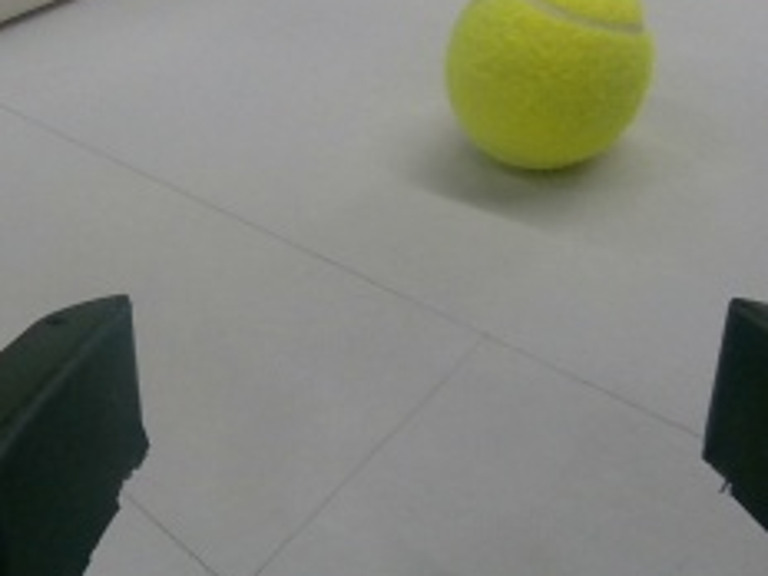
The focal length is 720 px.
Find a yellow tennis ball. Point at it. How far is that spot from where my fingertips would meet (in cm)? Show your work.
Where the fingertips would meet: pixel (413, 342), depth ≈ 11.2 cm
Yellow tennis ball: pixel (551, 54), depth ≈ 21.1 cm
Ahead = object depth − fingertip depth = 21.1 − 11.2 = 9.9 cm
Right of the fingertips ≈ 4.8 cm
Down from the fingertips ≈ -7.9 cm
Straight-line distance = √(ahead² + right² + down²) = √(9.9² + 4.8² + (-7.9)²) = 13.5 cm
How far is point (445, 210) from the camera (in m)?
0.24
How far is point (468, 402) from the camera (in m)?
0.18
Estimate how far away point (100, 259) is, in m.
0.24
